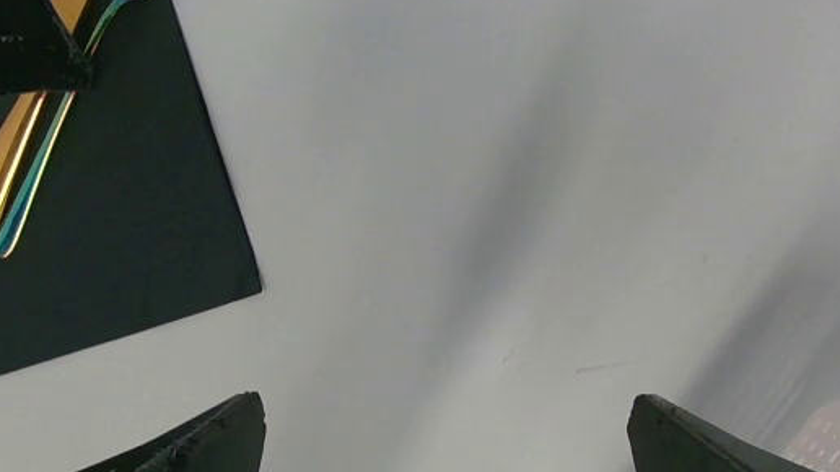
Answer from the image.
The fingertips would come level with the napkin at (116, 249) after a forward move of 16.7 centimeters.
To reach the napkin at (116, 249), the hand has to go left.
